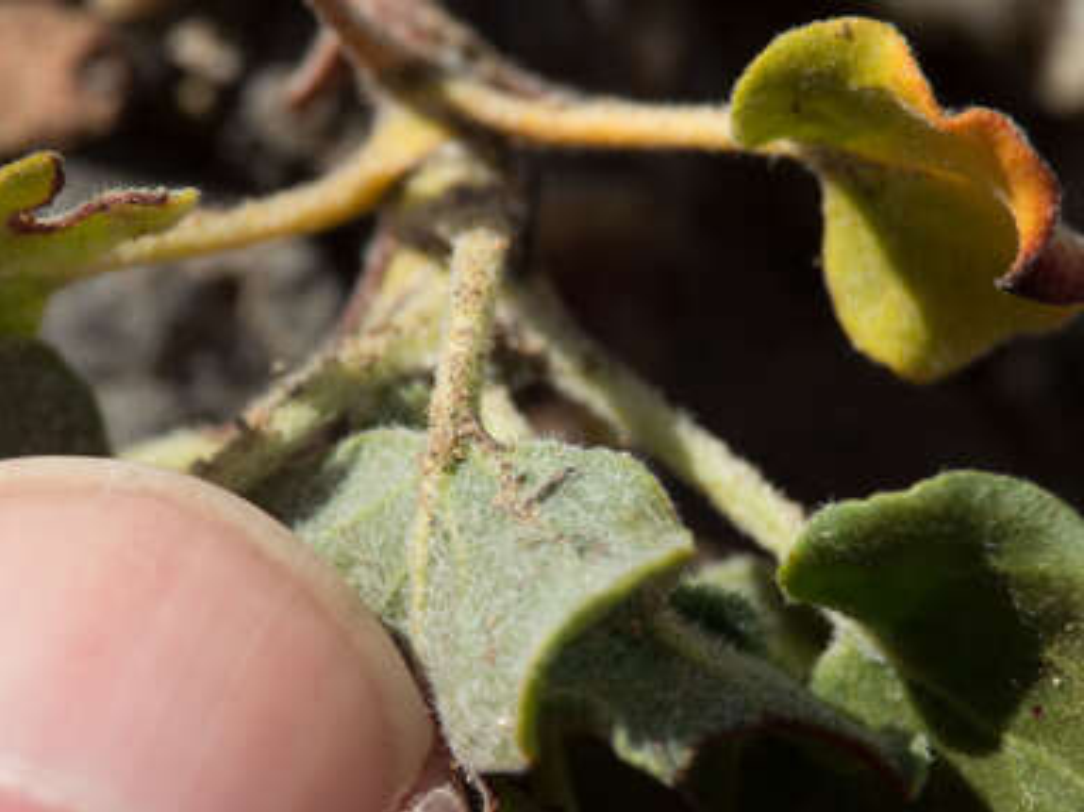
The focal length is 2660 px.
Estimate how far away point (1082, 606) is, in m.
0.067
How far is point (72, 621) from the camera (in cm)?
6.4
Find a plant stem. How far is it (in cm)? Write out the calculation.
Location: (295, 202)
Endpoints: (91, 273), (448, 134)
Size in the image = √((448 - 91)² + (273 - 134)²) = 383 px
True size ≈ 1.1 cm
Depth = focal length × true size / size in the image = 2660 × 1.1 / 383 = 7.6 cm
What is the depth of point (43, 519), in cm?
6.6
